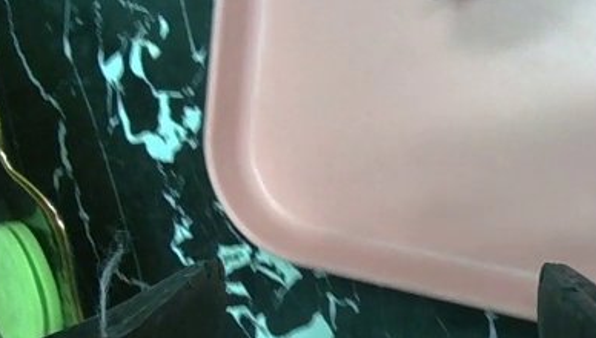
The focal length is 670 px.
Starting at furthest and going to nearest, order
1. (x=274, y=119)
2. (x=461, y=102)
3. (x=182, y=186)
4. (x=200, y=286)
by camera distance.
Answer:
(x=182, y=186) → (x=274, y=119) → (x=461, y=102) → (x=200, y=286)

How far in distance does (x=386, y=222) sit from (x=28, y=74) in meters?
0.140

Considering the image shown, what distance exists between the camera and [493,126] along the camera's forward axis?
0.177 meters

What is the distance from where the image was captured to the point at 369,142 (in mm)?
194

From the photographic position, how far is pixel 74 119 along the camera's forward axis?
9.65 inches

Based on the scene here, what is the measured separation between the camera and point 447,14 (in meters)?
0.180

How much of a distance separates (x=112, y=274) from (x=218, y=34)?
0.316 ft

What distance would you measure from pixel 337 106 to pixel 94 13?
0.093 m

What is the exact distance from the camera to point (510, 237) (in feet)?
0.582

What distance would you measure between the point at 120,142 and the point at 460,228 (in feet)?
0.394

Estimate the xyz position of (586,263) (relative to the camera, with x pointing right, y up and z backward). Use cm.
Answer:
(7.7, -2.5, -16.8)

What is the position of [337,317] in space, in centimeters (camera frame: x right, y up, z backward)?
(1.3, -4.7, -20.9)

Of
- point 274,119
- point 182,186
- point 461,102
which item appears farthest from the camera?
point 182,186

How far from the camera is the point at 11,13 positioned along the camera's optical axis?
252mm

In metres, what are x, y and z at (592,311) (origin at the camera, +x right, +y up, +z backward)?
(0.051, -0.025, -0.108)

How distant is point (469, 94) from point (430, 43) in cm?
1.8

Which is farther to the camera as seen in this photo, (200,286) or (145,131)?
(145,131)

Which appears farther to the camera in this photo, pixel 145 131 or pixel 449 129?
pixel 145 131

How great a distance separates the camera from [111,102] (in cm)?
23.8

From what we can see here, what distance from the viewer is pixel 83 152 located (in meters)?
0.245

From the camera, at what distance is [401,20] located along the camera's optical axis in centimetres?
18.6

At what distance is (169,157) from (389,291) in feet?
0.280

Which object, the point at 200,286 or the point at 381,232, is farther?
the point at 381,232
